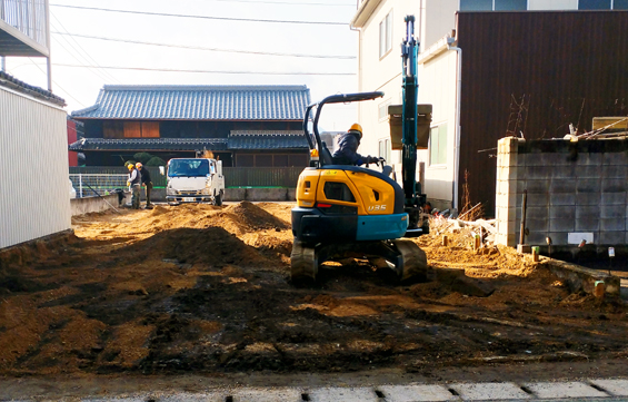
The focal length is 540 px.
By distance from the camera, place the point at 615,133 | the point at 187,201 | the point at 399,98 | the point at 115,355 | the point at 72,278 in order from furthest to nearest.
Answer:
the point at 187,201 → the point at 399,98 → the point at 615,133 → the point at 72,278 → the point at 115,355

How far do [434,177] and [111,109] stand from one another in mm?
24803

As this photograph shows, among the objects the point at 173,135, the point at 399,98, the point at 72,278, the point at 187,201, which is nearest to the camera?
the point at 72,278

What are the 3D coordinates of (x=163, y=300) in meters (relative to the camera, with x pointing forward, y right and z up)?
(6.80, -1.93, -1.27)

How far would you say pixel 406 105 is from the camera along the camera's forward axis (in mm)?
8390

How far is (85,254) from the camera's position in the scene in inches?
404

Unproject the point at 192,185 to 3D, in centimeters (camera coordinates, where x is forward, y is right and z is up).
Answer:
(2042, -470, 61)

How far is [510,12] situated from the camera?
1215 cm

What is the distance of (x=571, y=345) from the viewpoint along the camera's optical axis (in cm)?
525

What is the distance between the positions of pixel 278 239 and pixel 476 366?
23.8ft

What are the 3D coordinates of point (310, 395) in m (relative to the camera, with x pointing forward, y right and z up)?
(4.05, -0.03, -1.45)

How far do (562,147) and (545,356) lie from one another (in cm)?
478

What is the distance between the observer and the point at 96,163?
31.1 m

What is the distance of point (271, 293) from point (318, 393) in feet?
9.83

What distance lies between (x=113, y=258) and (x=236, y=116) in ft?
79.0

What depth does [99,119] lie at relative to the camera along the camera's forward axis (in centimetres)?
3130

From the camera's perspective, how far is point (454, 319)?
5.99 metres

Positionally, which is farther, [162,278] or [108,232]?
[108,232]

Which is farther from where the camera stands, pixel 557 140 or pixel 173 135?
pixel 173 135

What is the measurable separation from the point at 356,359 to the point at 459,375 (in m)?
0.87

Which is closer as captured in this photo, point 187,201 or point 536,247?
point 536,247

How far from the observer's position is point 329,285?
7.68m

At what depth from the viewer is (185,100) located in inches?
1364
